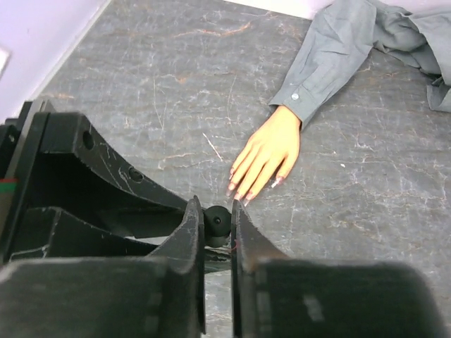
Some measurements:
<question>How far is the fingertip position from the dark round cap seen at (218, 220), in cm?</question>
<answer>1.1cm</answer>
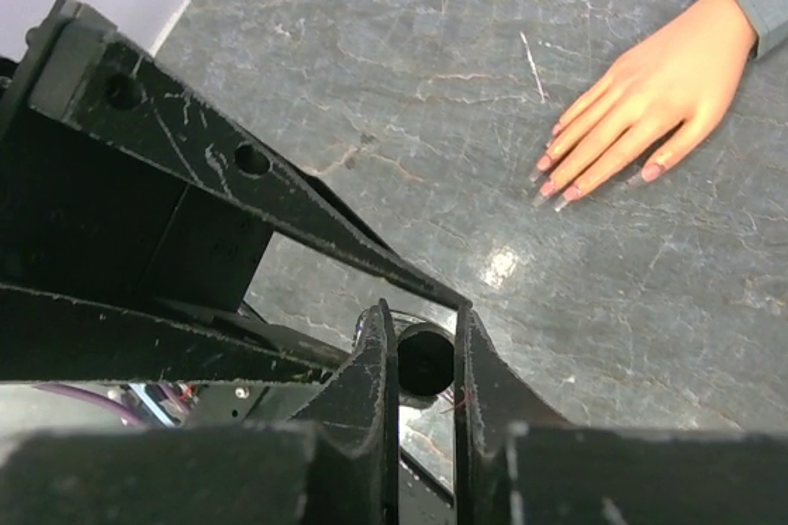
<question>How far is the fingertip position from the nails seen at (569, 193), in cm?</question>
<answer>28.0cm</answer>
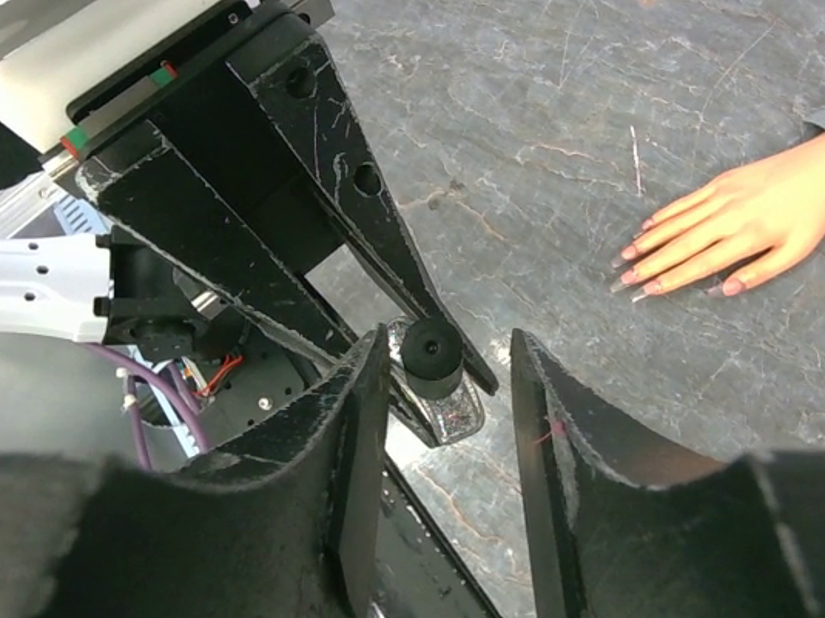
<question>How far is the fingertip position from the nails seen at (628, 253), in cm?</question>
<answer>35.0cm</answer>
